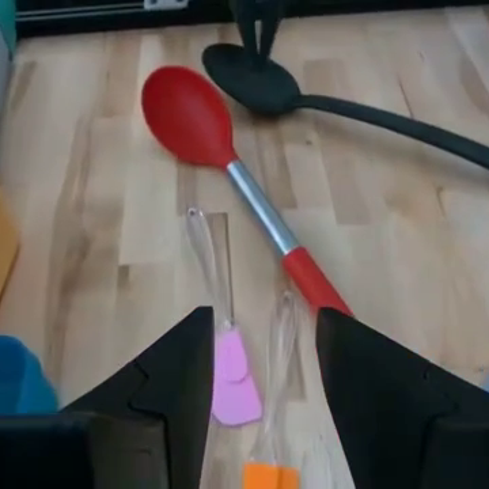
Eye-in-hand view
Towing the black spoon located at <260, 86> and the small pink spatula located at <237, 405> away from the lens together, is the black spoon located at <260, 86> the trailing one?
no
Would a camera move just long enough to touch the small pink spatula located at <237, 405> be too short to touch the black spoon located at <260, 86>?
yes
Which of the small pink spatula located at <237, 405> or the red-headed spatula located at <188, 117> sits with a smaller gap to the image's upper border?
the red-headed spatula
